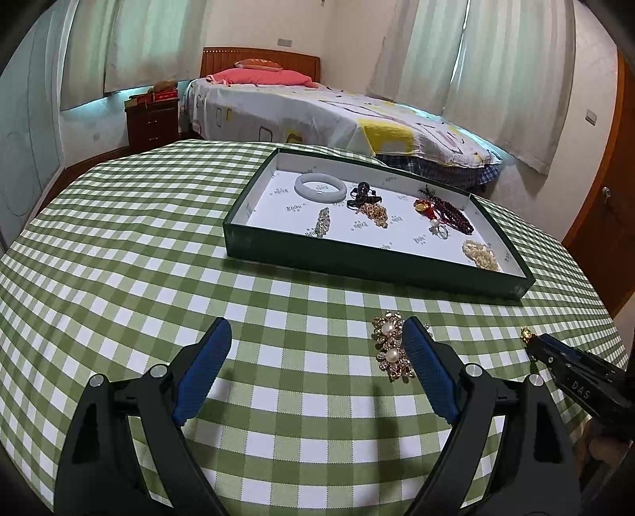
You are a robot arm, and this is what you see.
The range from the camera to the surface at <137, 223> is 21.2 centimeters.
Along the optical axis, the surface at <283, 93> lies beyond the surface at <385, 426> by 59.9 centimeters.
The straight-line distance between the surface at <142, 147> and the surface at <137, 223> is 194.7 centimeters.
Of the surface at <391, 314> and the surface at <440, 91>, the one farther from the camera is the surface at <440, 91>.
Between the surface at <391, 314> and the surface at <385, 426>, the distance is 8.8 centimeters.
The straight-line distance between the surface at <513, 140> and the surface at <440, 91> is 65.1 centimeters.
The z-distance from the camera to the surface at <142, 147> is 146.2 centimeters.
